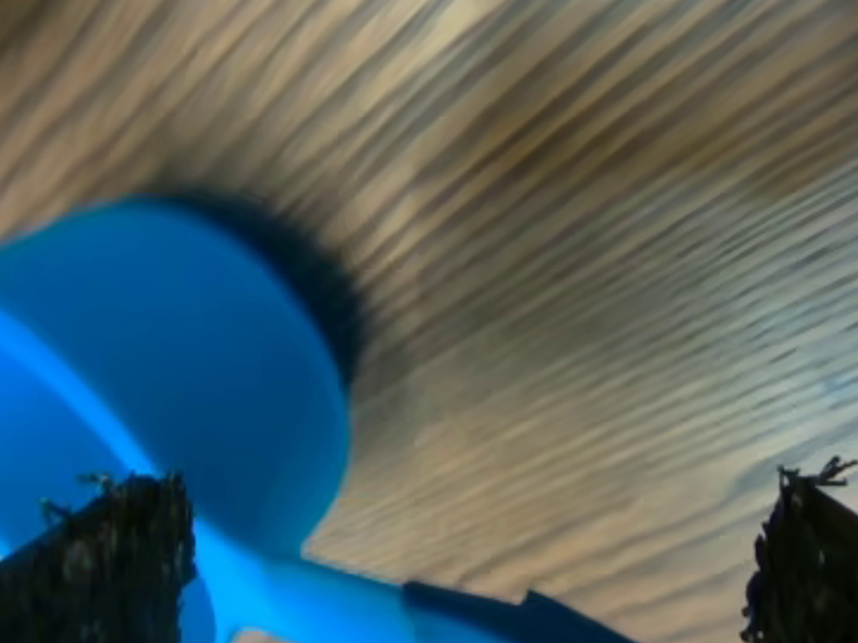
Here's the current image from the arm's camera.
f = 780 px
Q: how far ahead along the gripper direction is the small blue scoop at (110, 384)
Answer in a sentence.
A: The fingertips would draw even with the small blue scoop at (110, 384) after a forward move of 1.1 inches.
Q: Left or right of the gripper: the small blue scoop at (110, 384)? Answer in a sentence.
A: Measured against the claw, the small blue scoop at (110, 384) lies left.
